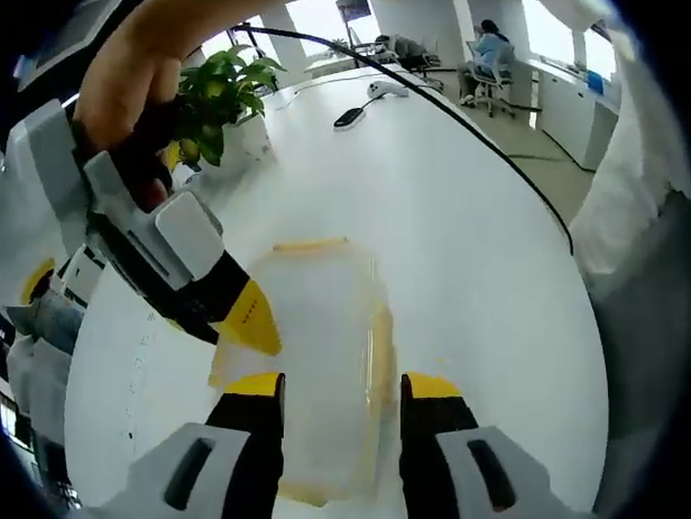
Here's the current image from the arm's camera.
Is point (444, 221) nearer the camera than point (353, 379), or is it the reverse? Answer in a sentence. Checking point (444, 221) against point (353, 379), the one with less depth is point (353, 379).
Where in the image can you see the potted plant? (220, 98)
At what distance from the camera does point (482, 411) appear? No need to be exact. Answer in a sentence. Along the camera's viewing axis, point (482, 411) is 0.13 m out.
